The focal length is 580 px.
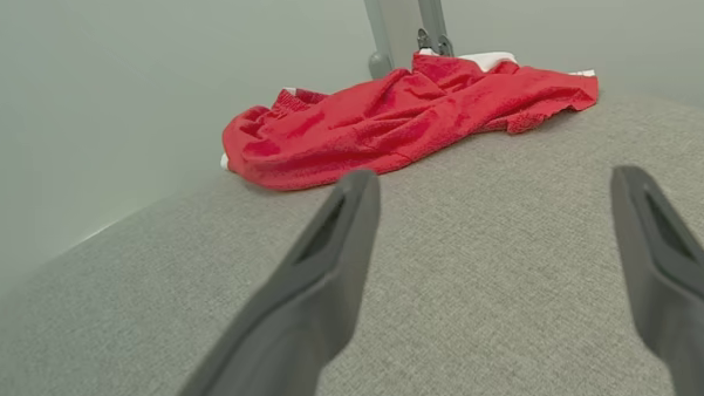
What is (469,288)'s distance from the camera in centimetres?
29.8

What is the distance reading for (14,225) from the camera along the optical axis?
2.851ft

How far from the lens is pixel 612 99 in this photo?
0.446 m

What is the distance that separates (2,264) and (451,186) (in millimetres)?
724

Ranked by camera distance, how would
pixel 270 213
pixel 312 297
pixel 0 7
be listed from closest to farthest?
pixel 312 297 → pixel 270 213 → pixel 0 7

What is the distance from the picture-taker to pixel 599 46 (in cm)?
78.3

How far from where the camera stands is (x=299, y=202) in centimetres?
43.0

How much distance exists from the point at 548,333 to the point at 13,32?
2.552 feet

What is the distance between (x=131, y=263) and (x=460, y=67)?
11.28 inches

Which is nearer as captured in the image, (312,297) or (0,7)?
(312,297)

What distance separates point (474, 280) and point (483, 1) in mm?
773

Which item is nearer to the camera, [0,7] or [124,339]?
[124,339]

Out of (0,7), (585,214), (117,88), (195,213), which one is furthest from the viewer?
(117,88)

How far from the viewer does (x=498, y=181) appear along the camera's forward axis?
1.221 feet

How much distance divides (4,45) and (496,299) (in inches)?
29.34

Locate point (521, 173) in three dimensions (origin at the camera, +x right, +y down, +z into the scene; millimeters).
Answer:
(112, -15, 371)

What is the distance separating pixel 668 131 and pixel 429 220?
0.184 metres

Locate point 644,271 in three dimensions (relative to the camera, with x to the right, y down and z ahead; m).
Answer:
(0.042, 0.011, 0.079)

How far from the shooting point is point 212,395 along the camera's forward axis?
7.2cm

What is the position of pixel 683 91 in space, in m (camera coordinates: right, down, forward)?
(0.439, -0.138, 0.694)

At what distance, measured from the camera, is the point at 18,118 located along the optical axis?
0.824 m

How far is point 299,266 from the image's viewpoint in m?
0.090

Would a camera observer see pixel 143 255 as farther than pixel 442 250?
Yes
